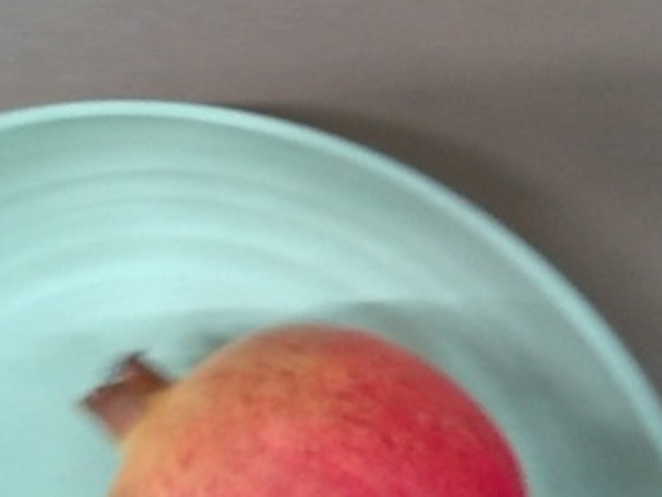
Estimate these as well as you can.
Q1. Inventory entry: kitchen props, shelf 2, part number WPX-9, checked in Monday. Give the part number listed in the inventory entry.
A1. The part number is WPX-9.

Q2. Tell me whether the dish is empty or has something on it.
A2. The dish is not empty; it has something on it.

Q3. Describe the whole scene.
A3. A pomegranate with a brownish crown rests on a pale mint-green plate with faint ridges. The plate lies on a plain grey-brown surface, and only part of the plate and fruit is in view. The picture is somewhat blurry.

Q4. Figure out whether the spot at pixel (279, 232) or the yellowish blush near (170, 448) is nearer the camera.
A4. yellowish blush near (170, 448)

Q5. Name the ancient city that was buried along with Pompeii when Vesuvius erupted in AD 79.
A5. Herculaneum

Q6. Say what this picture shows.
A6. A red and yellowish pomegranate sits on a pale mint-green plate.

